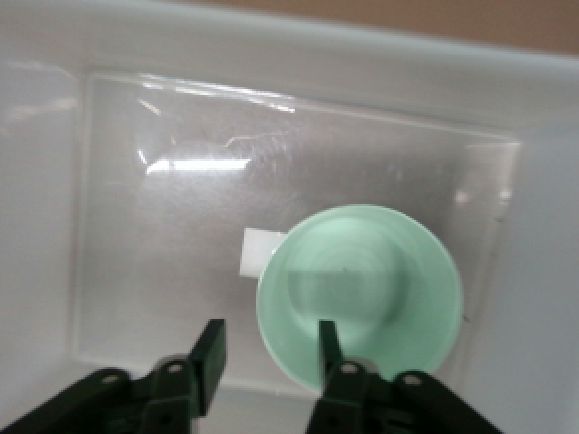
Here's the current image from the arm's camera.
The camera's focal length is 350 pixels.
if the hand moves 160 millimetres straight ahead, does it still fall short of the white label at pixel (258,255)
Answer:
Nope.
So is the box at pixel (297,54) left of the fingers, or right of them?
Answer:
Right.
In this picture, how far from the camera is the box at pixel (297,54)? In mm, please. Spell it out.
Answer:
One hundred sixty-one millimetres.
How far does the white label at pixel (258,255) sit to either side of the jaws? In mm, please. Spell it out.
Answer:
Left by fourteen millimetres.
